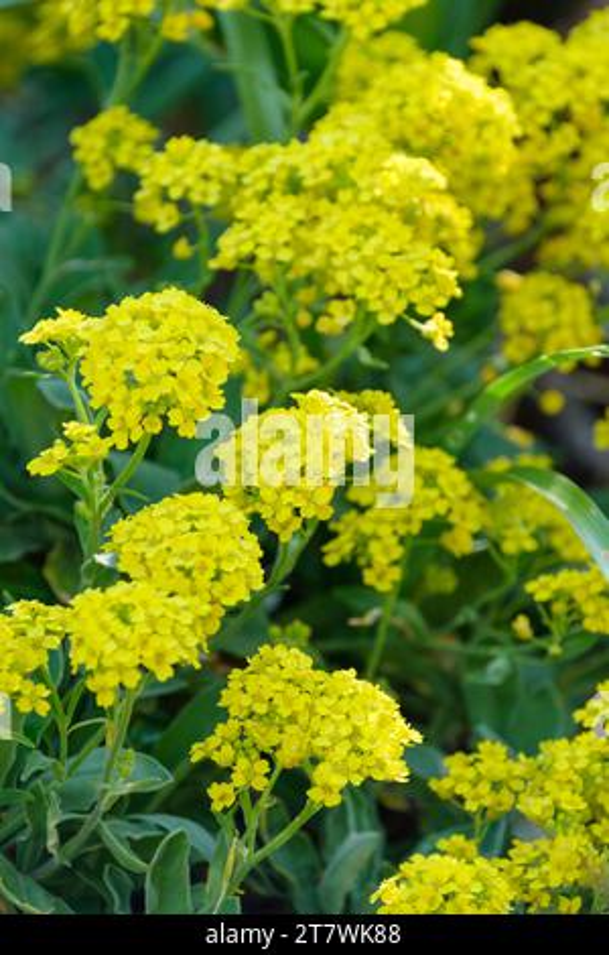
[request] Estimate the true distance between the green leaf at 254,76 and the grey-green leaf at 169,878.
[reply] 223 mm
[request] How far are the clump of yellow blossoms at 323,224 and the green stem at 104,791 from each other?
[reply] 133 mm
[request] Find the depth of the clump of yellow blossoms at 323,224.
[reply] 573 mm
